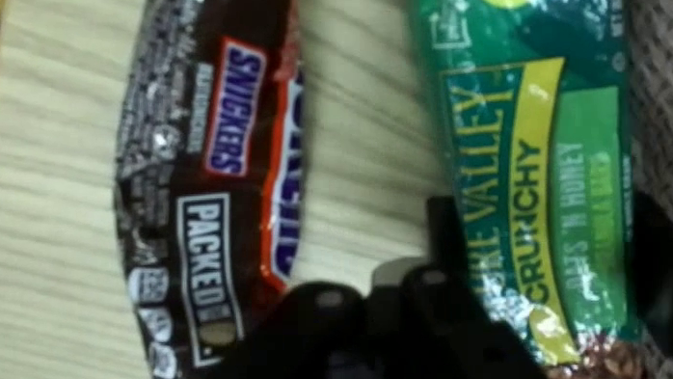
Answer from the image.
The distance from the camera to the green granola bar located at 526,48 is 13 cm.
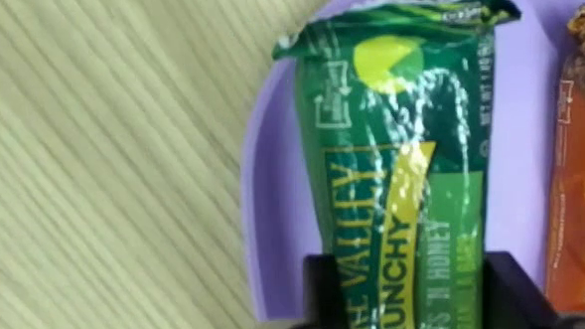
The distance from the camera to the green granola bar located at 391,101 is 15 cm.
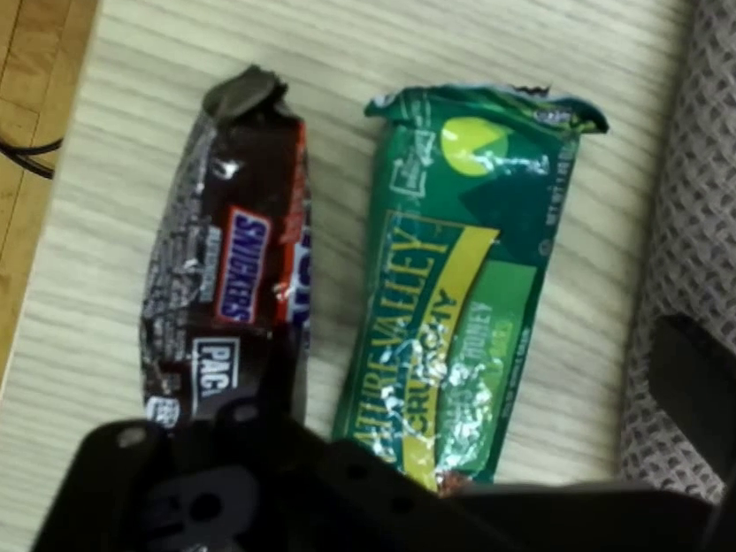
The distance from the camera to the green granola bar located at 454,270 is 14 cm.
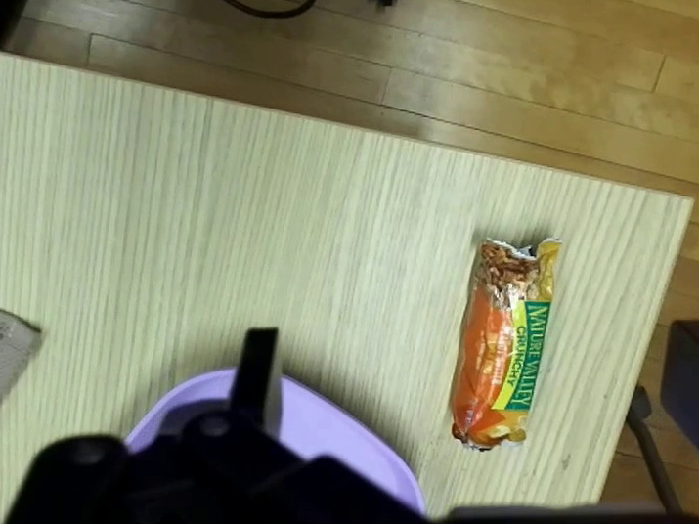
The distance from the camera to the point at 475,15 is 107 cm.
